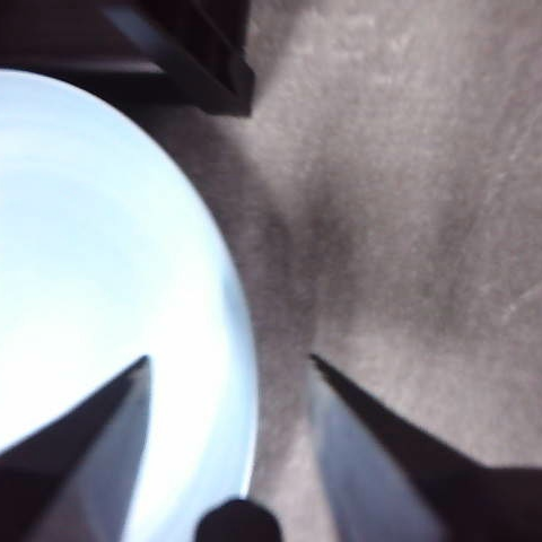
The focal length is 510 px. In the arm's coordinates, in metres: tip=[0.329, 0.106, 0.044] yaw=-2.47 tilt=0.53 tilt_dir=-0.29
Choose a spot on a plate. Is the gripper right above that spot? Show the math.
Plate: pixel (42, 251)
Where the gripper would land: (252, 358)
Error right in the image ≈ -0.085 m
Error up in the image ≈ 0.036 m
Image right, in the arm's axes = (cos(yaw), sin(yaw)) = (cos(-2.47), sin(-2.47)) = (-0.783, -0.622)
Image up, in the arm's axes = (-sin(yaw), cos(yaw)) = (0.622, -0.783)
Move = error right × image right + error up × image up = -0.085 × (-0.783, -0.622) + 0.036 × (0.622, -0.783) = (0.089, 0.025) m
Target = tip + move = (0.329, 0.106) + (0.089, 0.025) = (0.418, 0.131) m
Length of the move = √(0.089² + 0.025²) = 0.092 m
Lined up (within 0.02 m)? 0.092 ≥ 0.02, so no
